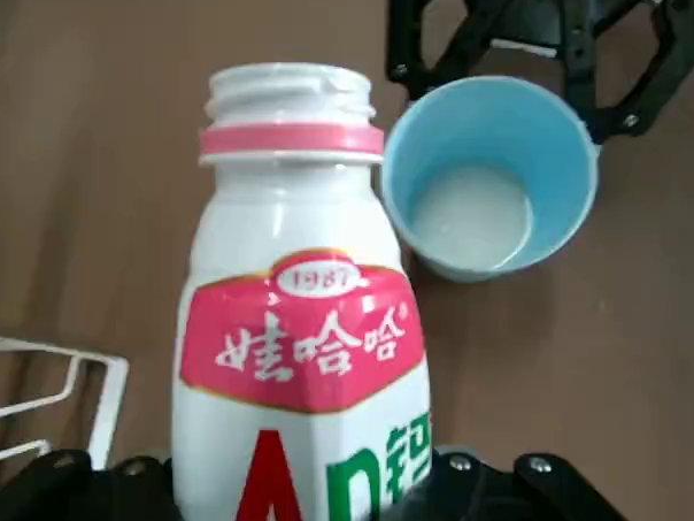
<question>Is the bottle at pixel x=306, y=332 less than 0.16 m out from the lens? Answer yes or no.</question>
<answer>Yes</answer>
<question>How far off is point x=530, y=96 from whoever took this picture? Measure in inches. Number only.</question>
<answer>6.7</answer>
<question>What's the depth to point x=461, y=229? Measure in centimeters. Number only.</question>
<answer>23.5</answer>
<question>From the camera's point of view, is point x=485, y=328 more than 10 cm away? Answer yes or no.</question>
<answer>Yes</answer>
